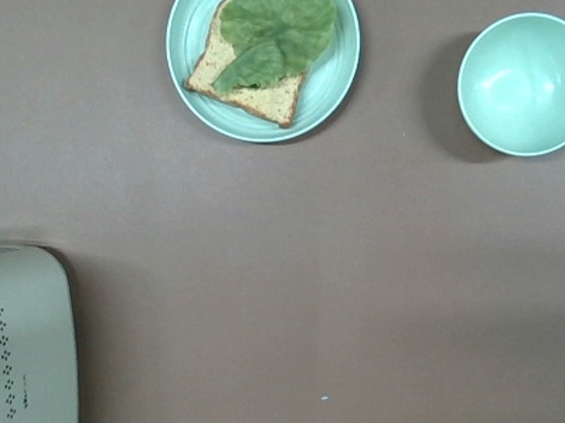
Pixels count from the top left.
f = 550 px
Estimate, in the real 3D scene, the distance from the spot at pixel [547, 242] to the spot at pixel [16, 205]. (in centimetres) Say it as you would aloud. fifty-eight centimetres
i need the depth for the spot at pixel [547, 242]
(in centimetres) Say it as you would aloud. fifty-seven centimetres
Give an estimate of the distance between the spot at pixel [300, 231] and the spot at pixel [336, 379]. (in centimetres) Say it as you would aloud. seventeen centimetres
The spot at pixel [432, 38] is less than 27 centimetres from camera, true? no
